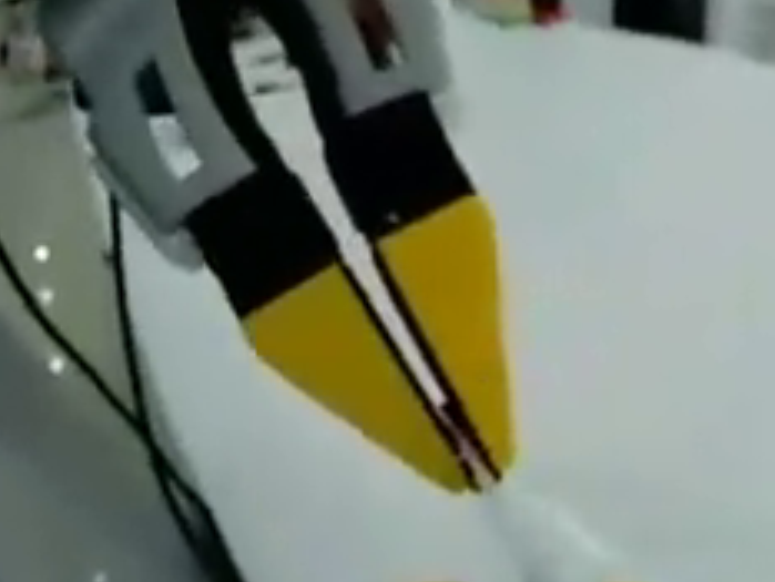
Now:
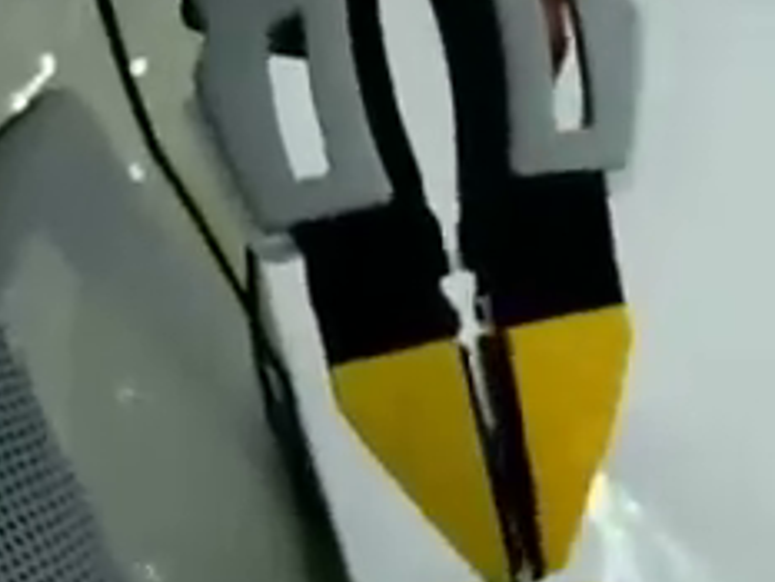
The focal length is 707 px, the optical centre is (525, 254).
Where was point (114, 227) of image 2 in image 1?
[19, 392]
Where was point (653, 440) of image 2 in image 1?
[568, 493]
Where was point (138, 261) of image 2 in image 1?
[47, 420]
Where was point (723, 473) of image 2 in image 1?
[644, 508]
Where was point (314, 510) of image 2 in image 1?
out of view
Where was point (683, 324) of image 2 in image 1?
[579, 380]
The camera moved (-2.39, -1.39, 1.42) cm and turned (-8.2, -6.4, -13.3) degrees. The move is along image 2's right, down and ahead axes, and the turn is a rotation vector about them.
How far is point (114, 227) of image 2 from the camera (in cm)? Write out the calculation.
Same point in image 1: (19, 392)
Lens distortion: too large to triangulate
Estimated depth ≈ 23.6 cm
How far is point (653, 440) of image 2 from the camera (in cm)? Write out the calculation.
Same point in image 1: (568, 493)
Lens distortion: too large to triangulate
Estimated depth ≈ 31.2 cm
